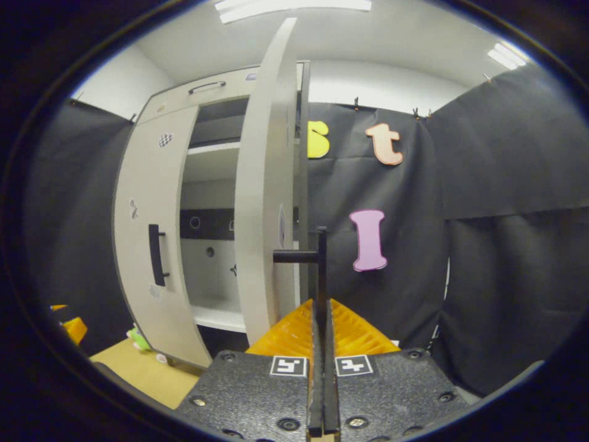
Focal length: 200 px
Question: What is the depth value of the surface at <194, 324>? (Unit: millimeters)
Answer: The surface at <194, 324> sits about 368 mm away.

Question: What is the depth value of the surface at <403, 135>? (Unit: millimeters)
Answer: The surface at <403, 135> sits about 840 mm away.

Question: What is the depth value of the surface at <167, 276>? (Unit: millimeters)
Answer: The surface at <167, 276> sits about 357 mm away.

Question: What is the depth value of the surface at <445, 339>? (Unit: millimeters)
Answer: The surface at <445, 339> sits about 676 mm away.

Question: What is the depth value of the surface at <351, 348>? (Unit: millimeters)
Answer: The surface at <351, 348> sits about 69 mm away.

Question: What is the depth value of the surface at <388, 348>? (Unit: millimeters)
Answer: The surface at <388, 348> sits about 65 mm away.

